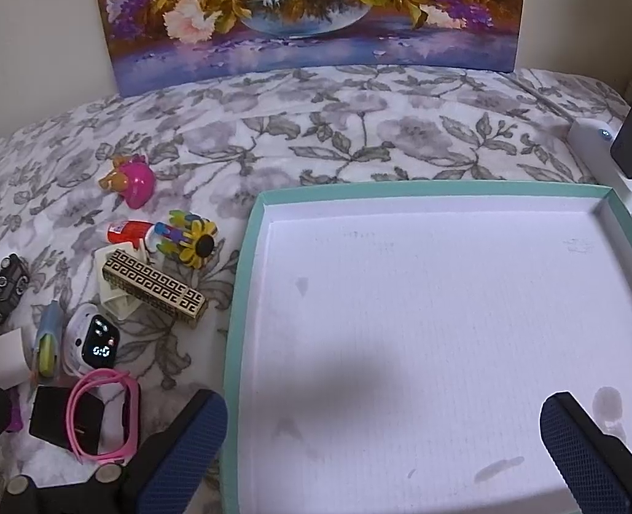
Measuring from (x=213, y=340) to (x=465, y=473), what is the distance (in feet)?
0.573

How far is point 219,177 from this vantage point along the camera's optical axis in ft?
1.097

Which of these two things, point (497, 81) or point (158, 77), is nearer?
point (497, 81)

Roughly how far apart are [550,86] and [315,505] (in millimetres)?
537

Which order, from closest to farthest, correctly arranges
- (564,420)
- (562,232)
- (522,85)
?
(564,420), (562,232), (522,85)

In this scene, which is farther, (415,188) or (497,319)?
(415,188)

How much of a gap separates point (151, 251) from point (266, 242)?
9.9 cm

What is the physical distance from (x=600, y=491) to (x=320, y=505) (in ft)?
0.502

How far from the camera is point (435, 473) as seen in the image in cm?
16.8

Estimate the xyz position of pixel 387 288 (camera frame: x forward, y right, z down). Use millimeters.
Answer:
(243, 47, 20)

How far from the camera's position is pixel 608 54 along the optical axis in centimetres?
40.7

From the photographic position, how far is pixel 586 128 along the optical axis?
0.970 ft

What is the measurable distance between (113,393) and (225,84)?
1.320 ft

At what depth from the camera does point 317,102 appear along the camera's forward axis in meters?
0.398

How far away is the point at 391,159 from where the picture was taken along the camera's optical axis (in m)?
0.324

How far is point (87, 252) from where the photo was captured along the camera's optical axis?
0.310 meters

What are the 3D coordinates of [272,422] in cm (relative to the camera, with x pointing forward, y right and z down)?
(20.0, -2.7, 9.3)

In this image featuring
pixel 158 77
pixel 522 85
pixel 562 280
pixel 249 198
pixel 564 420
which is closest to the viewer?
pixel 564 420

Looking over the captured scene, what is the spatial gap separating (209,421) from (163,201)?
0.281 m

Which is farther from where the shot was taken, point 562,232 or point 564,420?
point 562,232

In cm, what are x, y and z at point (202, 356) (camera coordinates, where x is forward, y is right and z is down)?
(23.4, -7.6, 6.3)

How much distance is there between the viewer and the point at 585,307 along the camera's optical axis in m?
0.211

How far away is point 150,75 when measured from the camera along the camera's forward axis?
0.488 meters
